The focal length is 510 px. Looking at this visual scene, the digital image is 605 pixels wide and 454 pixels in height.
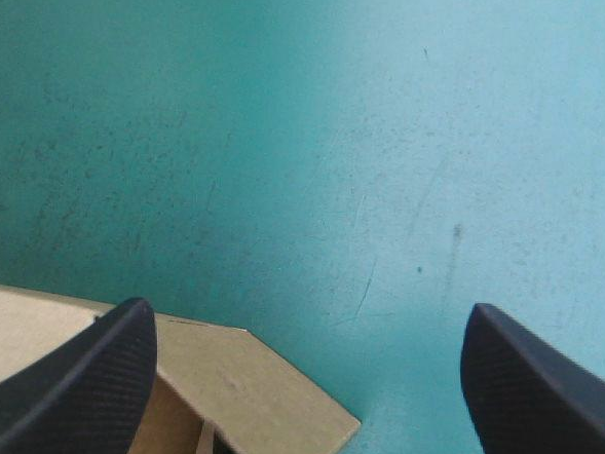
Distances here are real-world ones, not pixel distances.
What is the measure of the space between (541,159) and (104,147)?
0.352 metres

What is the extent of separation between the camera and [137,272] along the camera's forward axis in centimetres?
41.3

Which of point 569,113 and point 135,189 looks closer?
point 569,113

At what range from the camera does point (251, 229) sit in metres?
0.398

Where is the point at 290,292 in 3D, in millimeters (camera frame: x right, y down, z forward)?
(-9, 49, 381)

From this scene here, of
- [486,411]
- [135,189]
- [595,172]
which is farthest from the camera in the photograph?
[135,189]

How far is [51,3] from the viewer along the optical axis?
0.487m

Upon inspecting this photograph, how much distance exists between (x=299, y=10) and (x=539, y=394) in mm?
403

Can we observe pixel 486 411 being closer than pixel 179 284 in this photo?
Yes

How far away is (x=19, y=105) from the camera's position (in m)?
0.473

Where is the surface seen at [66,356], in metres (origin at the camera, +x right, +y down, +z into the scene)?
(-0.042, 0.023, 0.091)

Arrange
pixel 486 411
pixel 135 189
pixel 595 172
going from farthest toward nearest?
pixel 135 189, pixel 595 172, pixel 486 411

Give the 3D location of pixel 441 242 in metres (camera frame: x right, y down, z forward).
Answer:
(0.098, 0.011, 0.361)

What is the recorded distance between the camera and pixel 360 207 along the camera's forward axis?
381 millimetres

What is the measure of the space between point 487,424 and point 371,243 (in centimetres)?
26.5

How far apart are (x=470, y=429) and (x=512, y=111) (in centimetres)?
22.1

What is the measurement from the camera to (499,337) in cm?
10.3

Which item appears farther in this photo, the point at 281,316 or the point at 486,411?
the point at 281,316

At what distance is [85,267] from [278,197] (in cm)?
17.2

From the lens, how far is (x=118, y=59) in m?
0.457

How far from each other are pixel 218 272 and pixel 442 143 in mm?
197

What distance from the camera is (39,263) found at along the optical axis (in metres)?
0.436

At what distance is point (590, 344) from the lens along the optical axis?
32.7 cm
